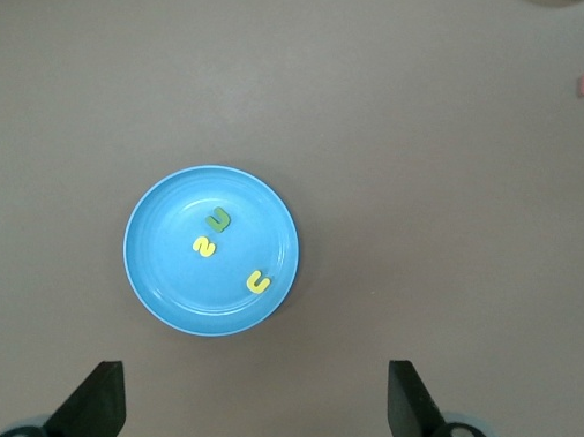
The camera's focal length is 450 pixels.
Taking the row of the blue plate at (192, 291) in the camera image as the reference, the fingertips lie below it.
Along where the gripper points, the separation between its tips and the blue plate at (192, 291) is 0.357 m.
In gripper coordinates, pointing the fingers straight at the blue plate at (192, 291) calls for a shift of 0.101 m to the left and 0.075 m down.
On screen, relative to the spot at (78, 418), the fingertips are higher.
